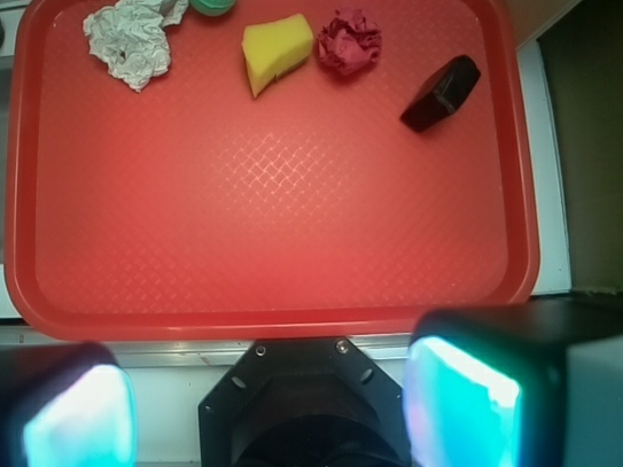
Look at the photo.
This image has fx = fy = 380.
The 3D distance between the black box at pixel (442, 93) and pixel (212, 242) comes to 8 inches.
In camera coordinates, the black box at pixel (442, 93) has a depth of 10 inches.
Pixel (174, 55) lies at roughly 12 inches from the camera.
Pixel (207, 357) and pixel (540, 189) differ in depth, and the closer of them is pixel (207, 357).
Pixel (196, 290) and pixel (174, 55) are 8 inches apart.
